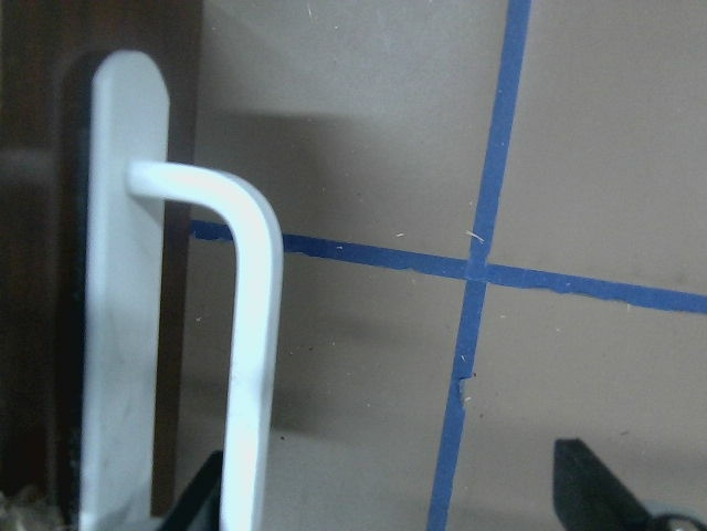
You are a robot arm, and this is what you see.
In the left-right direction, the white handle @ (130,179) is displaced from the claw by 6.8 cm left.
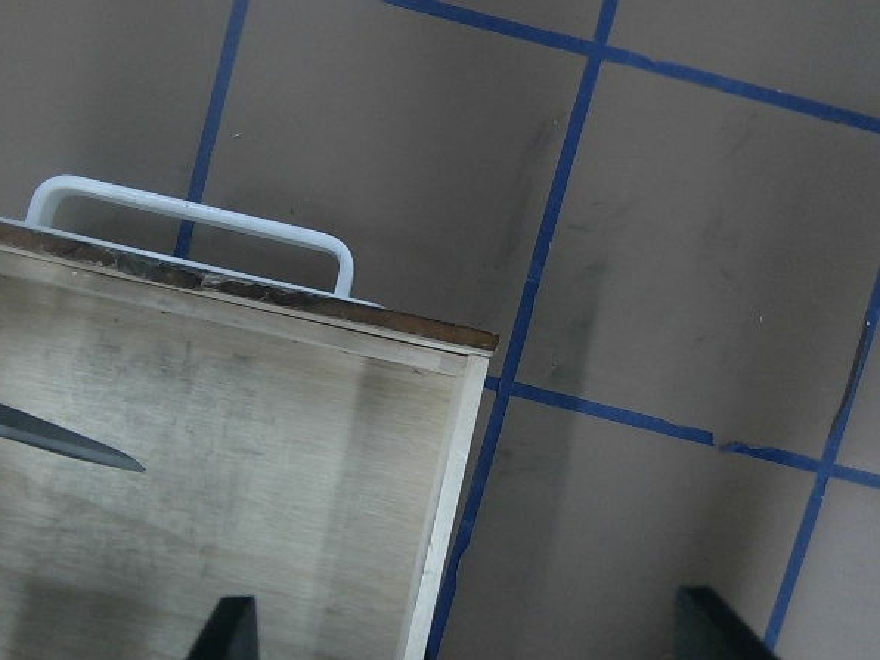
In the left-right direction, the white handle is displaced from the claw by 19.6 cm left.
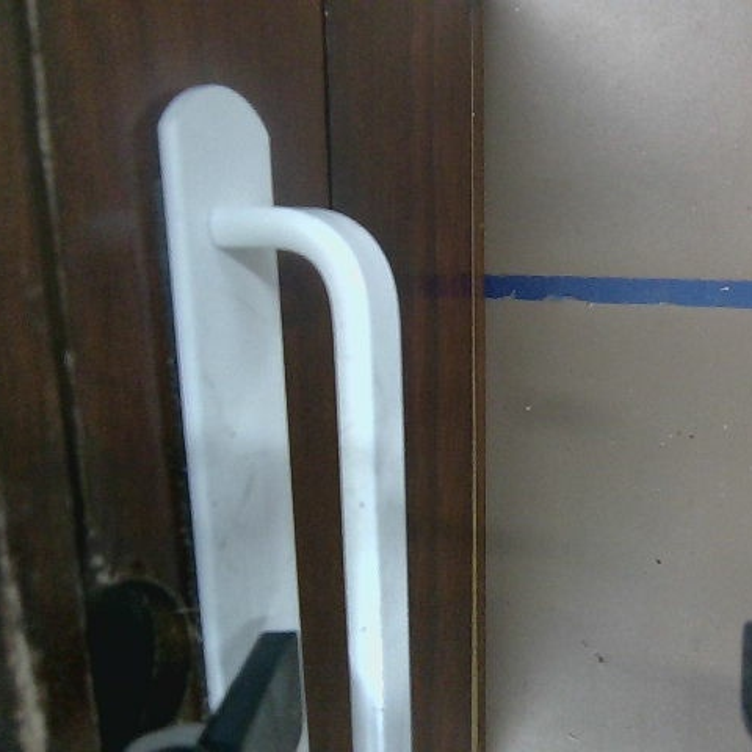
In the left-right direction, the white handle is displaced from the claw by 5.4 cm left.
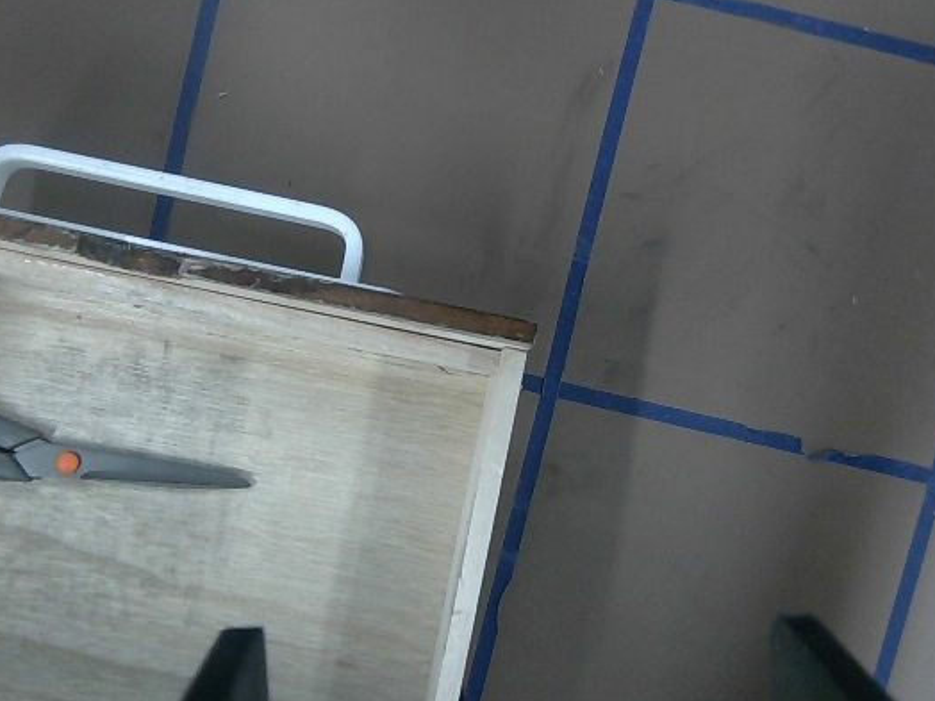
In the left-right direction, the white handle is displaced from the claw by 20.6 cm left.
